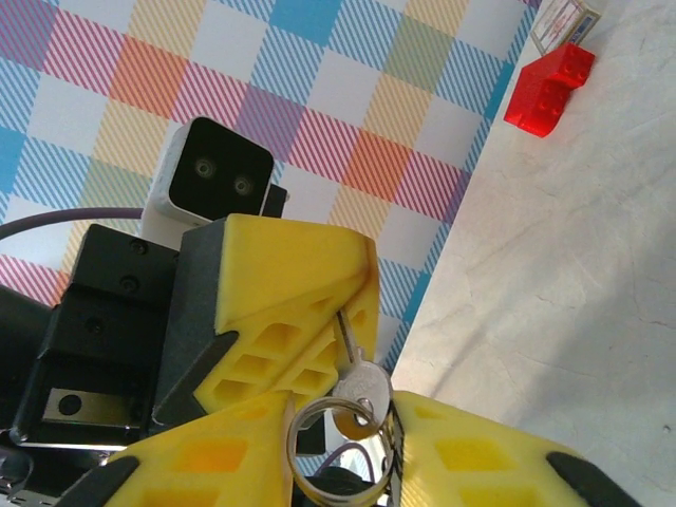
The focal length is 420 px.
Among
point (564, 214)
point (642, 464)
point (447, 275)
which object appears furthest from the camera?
point (447, 275)

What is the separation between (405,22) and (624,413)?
564 millimetres

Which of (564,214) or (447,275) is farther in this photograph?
(447,275)

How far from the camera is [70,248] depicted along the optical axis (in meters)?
0.614

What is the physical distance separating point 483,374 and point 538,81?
0.304m

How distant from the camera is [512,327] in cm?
39.0

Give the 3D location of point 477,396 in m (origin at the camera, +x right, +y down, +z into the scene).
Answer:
(0.143, 0.140, 0.408)

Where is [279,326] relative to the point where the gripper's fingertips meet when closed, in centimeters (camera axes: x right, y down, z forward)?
(-1.5, -1.7, 1.1)

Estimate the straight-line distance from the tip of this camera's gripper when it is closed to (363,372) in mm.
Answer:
10

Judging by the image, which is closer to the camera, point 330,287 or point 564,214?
point 330,287

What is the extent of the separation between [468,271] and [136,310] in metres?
0.435

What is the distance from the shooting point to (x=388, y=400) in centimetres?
9.0

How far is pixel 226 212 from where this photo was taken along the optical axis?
17.2cm

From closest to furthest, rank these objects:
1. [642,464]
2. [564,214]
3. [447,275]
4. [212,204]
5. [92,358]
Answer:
[92,358], [212,204], [642,464], [564,214], [447,275]

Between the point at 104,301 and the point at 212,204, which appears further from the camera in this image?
the point at 212,204

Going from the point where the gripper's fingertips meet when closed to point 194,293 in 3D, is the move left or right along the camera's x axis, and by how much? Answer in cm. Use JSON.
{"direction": "left", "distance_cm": 3.9}

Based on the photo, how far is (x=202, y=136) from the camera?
0.168 meters

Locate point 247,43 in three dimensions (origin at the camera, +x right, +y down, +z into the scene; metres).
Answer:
(-0.121, -0.300, 0.586)

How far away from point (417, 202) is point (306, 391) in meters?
0.561

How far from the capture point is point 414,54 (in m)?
0.612

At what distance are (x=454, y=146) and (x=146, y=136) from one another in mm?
460

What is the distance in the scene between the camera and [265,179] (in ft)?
0.602

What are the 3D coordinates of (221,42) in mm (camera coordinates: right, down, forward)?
(-158, -300, 582)

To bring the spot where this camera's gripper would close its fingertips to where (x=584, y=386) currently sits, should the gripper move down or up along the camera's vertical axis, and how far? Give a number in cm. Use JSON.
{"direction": "down", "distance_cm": 5.9}

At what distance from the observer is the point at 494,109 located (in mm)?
639

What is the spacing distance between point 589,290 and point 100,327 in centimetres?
33.0

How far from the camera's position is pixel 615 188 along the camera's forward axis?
1.070ft
